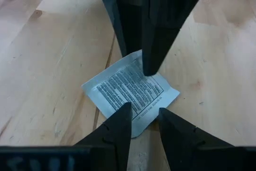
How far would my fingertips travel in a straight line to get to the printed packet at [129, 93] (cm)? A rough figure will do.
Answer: 2 cm
